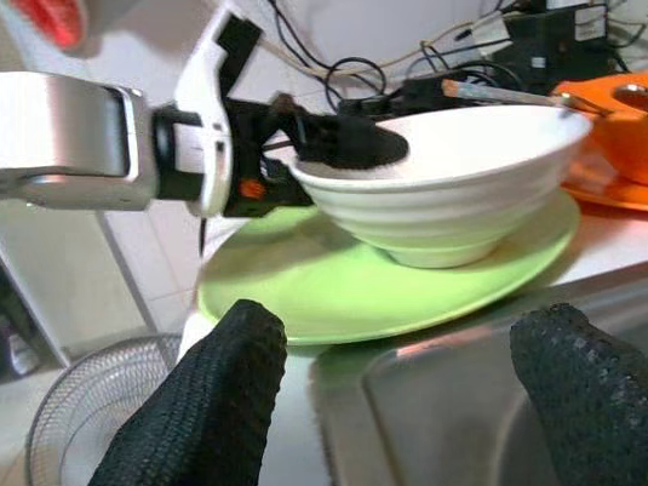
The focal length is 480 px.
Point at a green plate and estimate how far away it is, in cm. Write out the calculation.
Position in the image: (336, 290)
Edge pixels: (200, 282), (551, 262)
Size in the image = sqrt((551 - 200)^2 + (282 - 262)^2) = 352 px
Physical size: about 19.9 cm
Depth = focal length * physical size / size in the image = 480 * 19.9 / 352 = 27.1 cm
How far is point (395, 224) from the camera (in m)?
0.222
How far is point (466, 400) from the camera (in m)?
0.182
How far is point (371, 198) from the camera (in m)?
0.213
